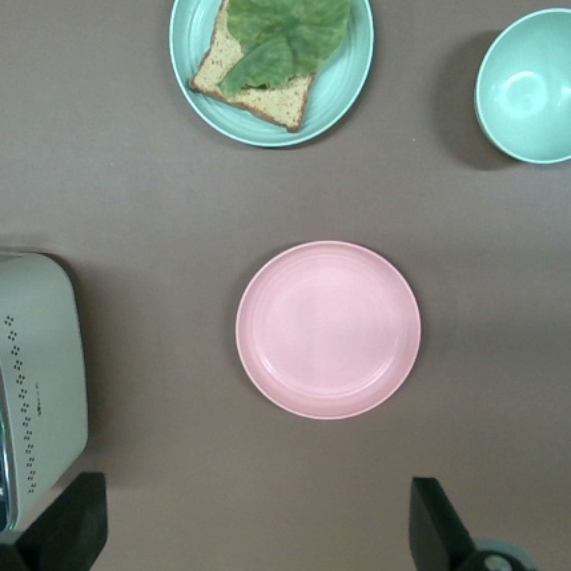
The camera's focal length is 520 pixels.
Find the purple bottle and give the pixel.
not found
